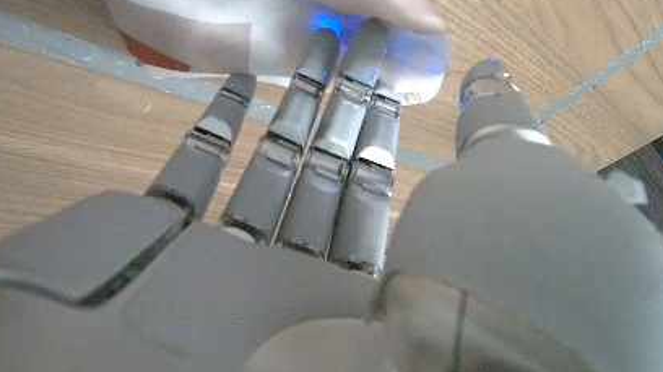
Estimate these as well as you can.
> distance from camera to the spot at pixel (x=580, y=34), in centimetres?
27.6 cm.
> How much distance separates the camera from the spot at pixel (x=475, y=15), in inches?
Close to 9.4 in.
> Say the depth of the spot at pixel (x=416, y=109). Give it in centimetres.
30.7 cm.
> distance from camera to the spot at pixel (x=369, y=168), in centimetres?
12.2 cm, roughly.
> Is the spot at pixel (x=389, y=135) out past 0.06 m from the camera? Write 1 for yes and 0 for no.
1
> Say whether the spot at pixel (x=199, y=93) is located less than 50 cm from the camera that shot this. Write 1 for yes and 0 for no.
1
